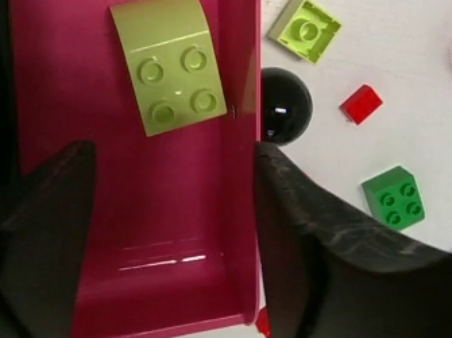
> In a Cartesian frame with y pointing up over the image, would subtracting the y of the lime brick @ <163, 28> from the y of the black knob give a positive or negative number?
negative
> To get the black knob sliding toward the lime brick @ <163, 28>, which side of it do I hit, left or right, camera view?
right
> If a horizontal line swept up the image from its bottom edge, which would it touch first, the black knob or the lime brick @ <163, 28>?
the black knob
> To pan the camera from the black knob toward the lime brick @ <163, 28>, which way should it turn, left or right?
left
